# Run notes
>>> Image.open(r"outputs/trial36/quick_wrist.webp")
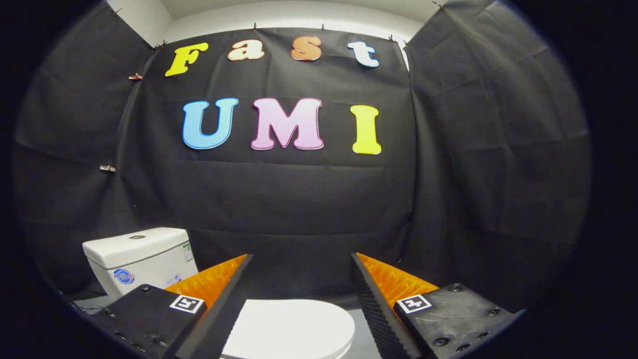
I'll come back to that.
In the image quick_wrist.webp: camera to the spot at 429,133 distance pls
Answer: Around 95.3 cm.
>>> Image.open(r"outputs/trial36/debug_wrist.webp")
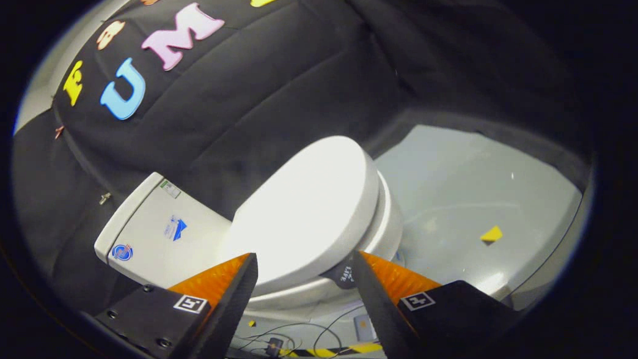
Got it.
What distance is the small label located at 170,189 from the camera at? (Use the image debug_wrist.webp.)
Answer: Around 45.5 cm.
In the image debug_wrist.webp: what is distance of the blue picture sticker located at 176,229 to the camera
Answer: Around 38.9 cm.
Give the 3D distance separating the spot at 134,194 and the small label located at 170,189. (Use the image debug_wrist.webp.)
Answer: Around 12.5 cm.
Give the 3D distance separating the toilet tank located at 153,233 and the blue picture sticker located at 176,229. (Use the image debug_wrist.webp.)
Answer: Around 7.1 cm.
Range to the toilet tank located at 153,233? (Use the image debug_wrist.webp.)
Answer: Around 32.1 cm.
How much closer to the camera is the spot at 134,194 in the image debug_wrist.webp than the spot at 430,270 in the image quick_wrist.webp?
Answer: 46.9 cm.
